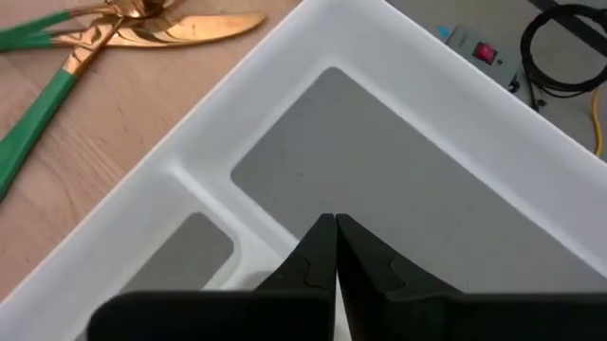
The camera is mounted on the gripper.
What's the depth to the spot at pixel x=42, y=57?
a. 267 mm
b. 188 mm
b
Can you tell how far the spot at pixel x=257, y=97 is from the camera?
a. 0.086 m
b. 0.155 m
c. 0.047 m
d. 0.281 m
b
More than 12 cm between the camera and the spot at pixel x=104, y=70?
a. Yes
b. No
a
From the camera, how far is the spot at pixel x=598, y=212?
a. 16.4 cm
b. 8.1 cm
a
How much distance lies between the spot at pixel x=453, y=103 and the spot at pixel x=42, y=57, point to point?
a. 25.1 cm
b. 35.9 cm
a
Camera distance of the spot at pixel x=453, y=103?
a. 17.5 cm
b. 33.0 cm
a
